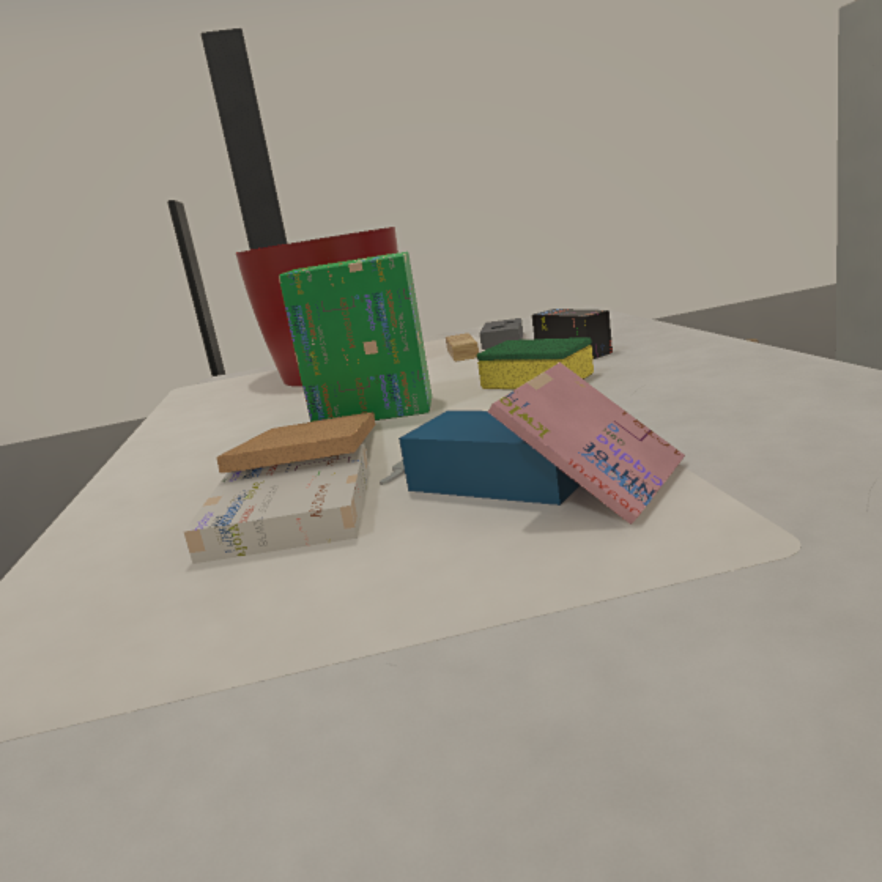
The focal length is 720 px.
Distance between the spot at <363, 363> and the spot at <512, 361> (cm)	13.0
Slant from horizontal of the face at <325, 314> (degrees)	90
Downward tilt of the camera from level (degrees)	17
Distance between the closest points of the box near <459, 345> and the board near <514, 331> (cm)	0.9
